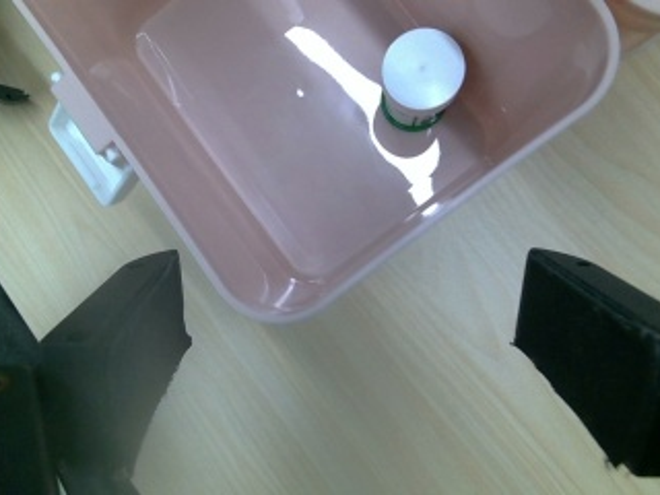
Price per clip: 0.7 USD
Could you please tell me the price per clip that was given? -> 0.7 USD
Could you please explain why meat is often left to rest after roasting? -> Resting helps the meat hold on to its juices when it is sliced.
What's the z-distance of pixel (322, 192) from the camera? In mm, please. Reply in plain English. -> The depth is 283 millimeters.
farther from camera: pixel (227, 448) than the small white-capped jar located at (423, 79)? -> yes
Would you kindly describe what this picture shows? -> An open pink plastic container holding a small white-topped container sits on a light wood-grain surface, with dark gripper fingers at both sides.
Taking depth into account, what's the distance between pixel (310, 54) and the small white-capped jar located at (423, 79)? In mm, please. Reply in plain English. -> ~93 millimeters
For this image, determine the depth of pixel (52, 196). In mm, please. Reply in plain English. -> 299 millimeters.
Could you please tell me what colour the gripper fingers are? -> The gripper fingers are black.
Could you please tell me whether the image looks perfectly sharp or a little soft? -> A little soft
